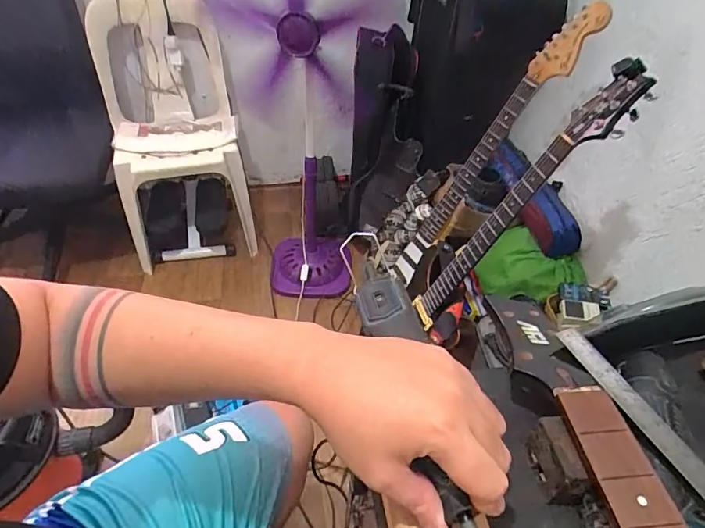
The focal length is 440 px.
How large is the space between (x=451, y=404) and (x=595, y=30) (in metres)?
1.017

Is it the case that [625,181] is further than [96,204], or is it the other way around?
[96,204]

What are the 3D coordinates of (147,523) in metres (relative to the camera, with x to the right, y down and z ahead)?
(-0.224, 0.283, 0.478)

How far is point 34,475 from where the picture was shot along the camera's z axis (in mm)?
779

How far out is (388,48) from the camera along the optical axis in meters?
1.605

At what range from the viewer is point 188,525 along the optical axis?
0.494 meters

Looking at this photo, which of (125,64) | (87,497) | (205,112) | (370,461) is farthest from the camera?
(205,112)

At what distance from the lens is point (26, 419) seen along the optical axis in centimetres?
77.4

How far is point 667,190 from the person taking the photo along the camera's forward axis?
37.51 inches

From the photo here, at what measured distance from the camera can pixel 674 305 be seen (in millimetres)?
430

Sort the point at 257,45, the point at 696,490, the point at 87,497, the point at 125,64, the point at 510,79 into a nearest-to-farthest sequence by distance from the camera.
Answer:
the point at 696,490 < the point at 87,497 < the point at 257,45 < the point at 510,79 < the point at 125,64

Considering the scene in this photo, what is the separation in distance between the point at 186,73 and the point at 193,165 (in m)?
0.385

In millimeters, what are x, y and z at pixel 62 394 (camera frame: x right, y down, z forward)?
(-230, 104, 349)

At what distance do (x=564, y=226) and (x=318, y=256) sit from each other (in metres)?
0.774

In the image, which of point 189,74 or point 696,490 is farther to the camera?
point 189,74

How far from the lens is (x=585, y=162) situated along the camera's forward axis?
1207mm

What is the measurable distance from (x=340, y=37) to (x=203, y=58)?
0.538 metres

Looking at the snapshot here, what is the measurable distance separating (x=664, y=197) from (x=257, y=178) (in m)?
1.426

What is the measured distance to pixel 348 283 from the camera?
1.566 meters

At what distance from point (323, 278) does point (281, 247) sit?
18.6 centimetres

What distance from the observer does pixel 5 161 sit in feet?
4.718

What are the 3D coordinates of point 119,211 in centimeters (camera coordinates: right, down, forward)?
(-76.7, -17.3, 144.2)

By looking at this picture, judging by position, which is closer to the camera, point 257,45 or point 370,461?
point 370,461
